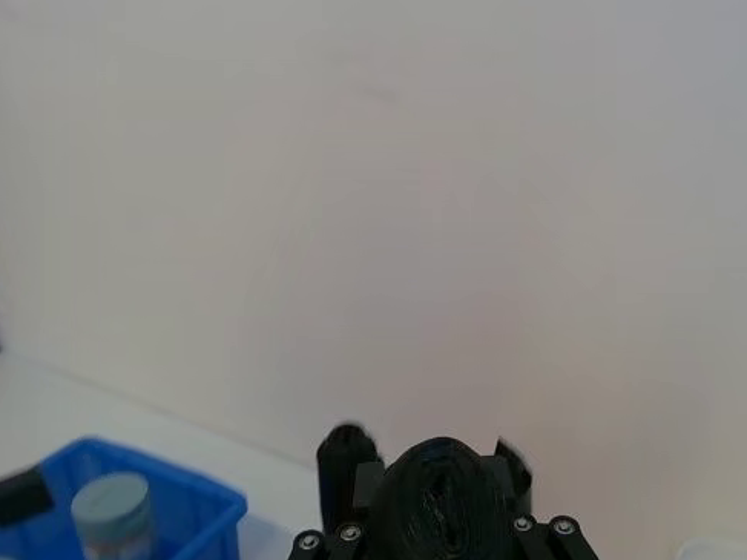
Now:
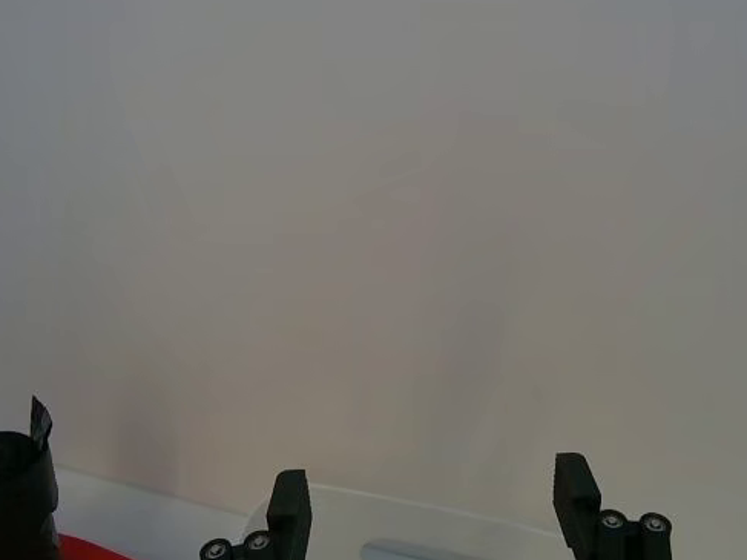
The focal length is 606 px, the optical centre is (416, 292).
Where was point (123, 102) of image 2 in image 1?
[569, 215]
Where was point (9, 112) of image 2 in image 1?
[475, 228]
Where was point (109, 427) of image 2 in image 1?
hidden
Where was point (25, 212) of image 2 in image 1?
[467, 302]
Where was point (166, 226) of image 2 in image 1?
[585, 311]
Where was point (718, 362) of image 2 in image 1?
out of view
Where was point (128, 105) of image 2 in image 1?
[572, 217]
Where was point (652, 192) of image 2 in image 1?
out of view
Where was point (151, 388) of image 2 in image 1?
[540, 451]
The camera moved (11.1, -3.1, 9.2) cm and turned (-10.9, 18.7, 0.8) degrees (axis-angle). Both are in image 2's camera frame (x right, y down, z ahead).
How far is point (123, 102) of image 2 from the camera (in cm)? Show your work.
Same point in image 1: (569, 215)
Lens distortion: small
With the camera's turn undone = (569, 215) rotated by (10.9, -18.7, -0.8) degrees = (368, 96)
Parallax in x = 368 - 123 = 245 px
Pixels from centre = 368 - 416 = -48 px
Depth = (focal length * move right - pixels from centre * move ahead) / parallax = (606 * 11.1 - (-48) * 9.2) / 245 = (6726.6 - (-441.6)) / 245 = 7168.2 / 245 = 29.3 cm
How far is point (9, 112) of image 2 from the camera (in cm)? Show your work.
Same point in image 1: (475, 228)
Lens distortion: small
With the camera's turn undone = (475, 228) rotated by (10.9, -18.7, -0.8) degrees = (270, 104)
Parallax in x = 270 - 9 = 261 px
Pixels from centre = 270 - 416 = -146 px
Depth = (focal length * move right - pixels from centre * move ahead) / parallax = (606 * 11.1 - (-146) * 9.2) / 261 = (6726.6 - (-1343.2)) / 261 = 8069.8 / 261 = 30.9 cm
